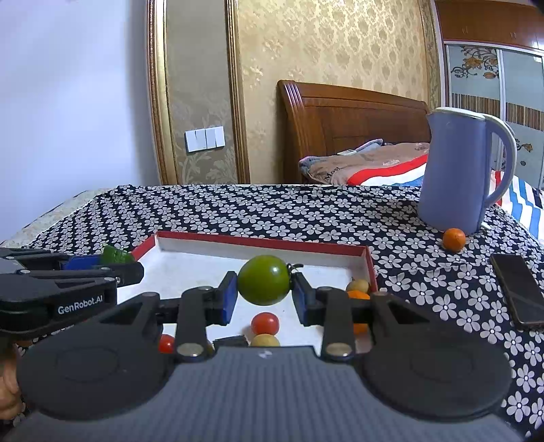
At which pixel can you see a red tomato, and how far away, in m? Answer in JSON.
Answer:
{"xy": [265, 323], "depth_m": 0.228}

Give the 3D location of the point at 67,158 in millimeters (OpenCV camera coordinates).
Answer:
(-820, -238, 799)

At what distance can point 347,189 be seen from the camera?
0.605m

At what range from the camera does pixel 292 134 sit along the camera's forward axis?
1.220 m

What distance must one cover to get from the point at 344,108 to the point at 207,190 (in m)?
1.088

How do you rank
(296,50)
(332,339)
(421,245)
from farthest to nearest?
(296,50) → (421,245) → (332,339)

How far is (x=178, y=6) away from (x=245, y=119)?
2.142ft

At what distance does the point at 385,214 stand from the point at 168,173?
84.7 cm

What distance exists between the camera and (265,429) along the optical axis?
3.3 centimetres

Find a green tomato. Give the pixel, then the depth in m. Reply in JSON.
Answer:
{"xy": [264, 279], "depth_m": 0.131}

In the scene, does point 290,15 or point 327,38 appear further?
point 327,38

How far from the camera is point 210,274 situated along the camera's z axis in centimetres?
33.5

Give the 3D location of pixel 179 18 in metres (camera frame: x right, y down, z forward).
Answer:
(-0.366, -0.848, 0.795)

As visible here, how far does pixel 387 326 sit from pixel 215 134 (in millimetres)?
1105

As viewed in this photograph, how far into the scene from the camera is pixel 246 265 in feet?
0.458

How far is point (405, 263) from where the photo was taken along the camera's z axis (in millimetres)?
325

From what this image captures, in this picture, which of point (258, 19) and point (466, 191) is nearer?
point (466, 191)

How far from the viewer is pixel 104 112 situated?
2.774 feet

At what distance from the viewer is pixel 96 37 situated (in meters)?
0.692
